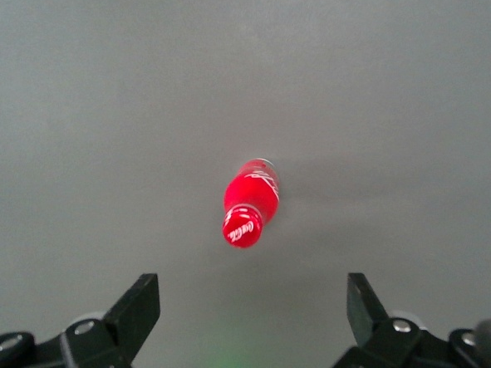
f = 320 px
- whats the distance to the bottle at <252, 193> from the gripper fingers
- 11.5 cm
